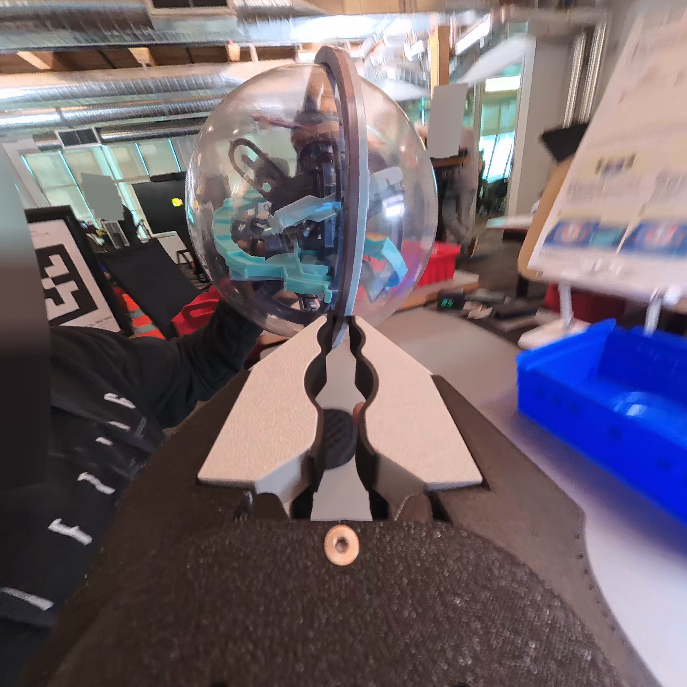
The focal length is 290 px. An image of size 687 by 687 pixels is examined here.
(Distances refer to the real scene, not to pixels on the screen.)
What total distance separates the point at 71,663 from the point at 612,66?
6.09 m

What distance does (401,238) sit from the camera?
0.487 ft

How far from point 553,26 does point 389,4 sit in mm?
2066

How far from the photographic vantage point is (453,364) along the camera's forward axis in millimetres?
624

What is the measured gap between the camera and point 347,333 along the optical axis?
81.9 centimetres

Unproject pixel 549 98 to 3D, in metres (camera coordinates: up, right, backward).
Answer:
(3.502, 2.940, -4.116)

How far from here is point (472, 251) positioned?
3.98m

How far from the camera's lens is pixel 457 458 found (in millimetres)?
68

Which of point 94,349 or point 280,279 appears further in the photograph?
point 94,349

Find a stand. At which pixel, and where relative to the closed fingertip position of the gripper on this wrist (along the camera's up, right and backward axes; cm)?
(613,186), offset (26.0, 47.1, -35.0)

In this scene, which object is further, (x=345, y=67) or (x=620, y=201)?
(x=620, y=201)

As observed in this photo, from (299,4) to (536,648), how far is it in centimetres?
419.7

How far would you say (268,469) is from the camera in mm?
65

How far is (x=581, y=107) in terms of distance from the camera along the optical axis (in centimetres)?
395.3

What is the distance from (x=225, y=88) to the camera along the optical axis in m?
4.62

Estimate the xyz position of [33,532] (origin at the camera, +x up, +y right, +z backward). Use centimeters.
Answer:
(-14.8, -24.3, -22.5)

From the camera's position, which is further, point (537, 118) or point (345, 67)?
point (537, 118)

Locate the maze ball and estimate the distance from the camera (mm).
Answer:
(275, 208), 138 mm

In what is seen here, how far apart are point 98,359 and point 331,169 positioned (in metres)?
0.41

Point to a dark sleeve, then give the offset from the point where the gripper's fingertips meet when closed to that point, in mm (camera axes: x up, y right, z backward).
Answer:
(122, 371), offset (-54, -304, -245)
